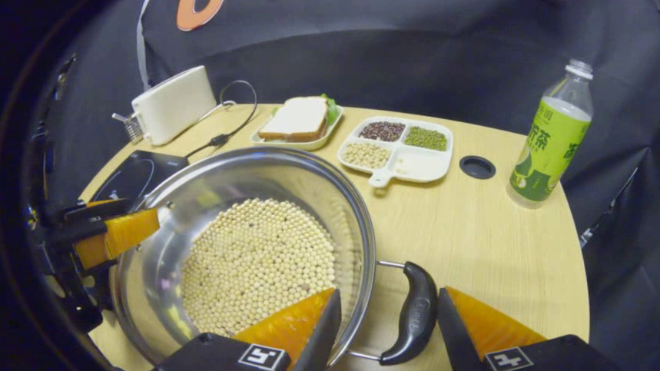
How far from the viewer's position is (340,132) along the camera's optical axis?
1.430ft

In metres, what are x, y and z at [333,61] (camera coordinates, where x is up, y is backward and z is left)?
(0.349, -0.549, 0.011)

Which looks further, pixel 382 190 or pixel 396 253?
pixel 382 190

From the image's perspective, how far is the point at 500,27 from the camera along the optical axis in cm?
32.0

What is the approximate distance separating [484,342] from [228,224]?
0.940 feet

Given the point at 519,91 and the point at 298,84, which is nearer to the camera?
the point at 519,91

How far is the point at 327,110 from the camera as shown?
443 mm

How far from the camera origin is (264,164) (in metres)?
0.274

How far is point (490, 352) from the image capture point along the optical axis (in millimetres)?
58

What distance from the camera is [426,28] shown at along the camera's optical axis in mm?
403

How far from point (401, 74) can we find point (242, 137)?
0.386m

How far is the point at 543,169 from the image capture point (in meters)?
0.194

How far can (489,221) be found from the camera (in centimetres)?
23.7

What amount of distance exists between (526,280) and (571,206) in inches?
24.65

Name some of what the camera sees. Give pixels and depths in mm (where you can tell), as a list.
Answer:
- black induction cooktop (131,175)
- wide steel pot (235,238): 271 mm

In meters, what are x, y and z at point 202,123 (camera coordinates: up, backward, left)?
(0.191, -0.597, 0.361)

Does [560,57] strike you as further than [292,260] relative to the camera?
Yes

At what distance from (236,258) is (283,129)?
244 millimetres
